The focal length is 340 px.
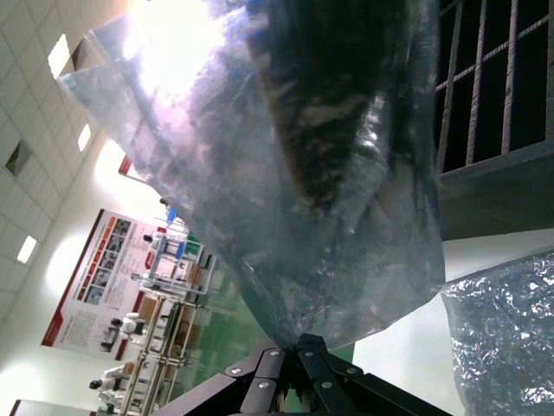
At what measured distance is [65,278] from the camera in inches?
239.53

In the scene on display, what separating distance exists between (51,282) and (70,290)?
372 mm

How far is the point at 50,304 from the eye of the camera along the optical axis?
19.494ft

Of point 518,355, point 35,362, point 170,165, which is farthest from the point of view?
point 35,362

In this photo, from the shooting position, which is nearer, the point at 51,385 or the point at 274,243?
the point at 274,243

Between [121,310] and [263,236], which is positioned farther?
[121,310]

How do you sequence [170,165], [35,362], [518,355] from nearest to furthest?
[170,165]
[518,355]
[35,362]

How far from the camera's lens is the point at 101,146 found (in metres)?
6.85

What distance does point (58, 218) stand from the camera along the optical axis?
629.1 centimetres

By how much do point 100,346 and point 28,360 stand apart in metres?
1.12

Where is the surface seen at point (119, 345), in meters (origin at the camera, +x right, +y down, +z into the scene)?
(-2.814, 2.524, 6.126)

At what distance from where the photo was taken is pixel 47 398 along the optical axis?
5.70 meters

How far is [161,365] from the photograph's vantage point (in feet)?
18.29

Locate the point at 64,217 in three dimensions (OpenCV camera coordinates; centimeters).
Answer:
(-395.6, 21.8, 634.1)

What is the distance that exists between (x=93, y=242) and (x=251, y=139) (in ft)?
23.15

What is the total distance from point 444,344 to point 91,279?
680.7 cm

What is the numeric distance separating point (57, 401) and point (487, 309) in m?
7.39

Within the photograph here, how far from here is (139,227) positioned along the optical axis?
6578mm

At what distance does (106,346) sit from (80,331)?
50.6cm

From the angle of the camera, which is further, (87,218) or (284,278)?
(87,218)

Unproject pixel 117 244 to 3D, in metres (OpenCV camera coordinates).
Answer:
(-2.967, 0.724, 6.380)

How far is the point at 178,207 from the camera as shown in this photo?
0.438 feet

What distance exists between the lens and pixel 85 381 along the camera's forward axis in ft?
19.39
